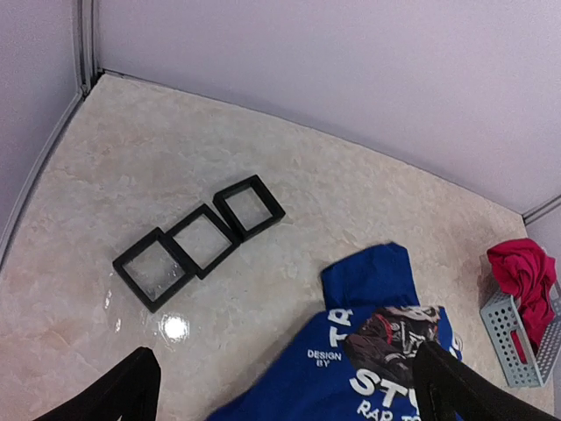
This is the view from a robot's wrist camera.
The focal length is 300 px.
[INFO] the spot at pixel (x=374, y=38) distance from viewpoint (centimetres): 38.7
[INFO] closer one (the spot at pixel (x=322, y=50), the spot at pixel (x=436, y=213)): spot at pixel (x=322, y=50)
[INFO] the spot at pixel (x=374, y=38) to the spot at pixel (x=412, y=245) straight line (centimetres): 33.9
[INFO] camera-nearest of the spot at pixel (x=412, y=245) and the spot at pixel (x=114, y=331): spot at pixel (x=114, y=331)
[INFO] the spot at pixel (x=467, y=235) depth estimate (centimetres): 56.2
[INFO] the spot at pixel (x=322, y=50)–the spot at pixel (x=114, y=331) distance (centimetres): 46.2
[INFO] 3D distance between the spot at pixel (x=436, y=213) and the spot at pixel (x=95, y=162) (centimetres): 59.7
